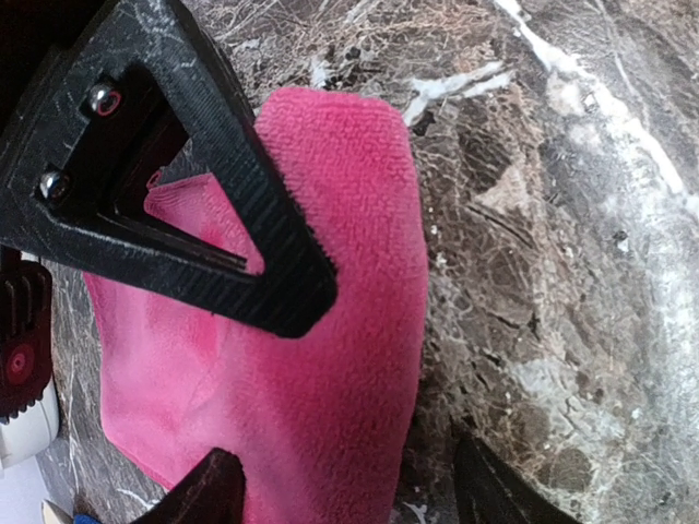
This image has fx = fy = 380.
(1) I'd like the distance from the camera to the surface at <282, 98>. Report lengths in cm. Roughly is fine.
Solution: Around 7cm
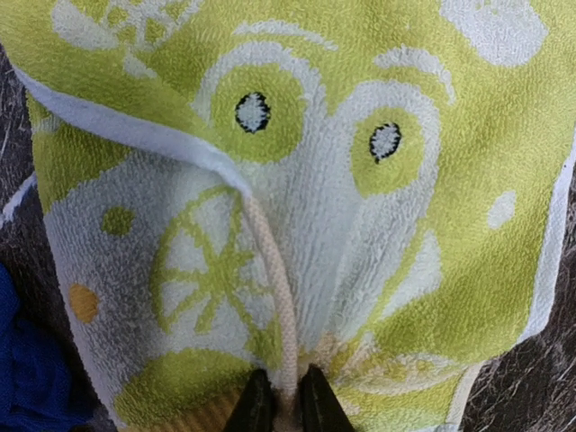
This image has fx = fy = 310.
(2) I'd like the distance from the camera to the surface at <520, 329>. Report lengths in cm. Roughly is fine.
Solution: Around 8cm
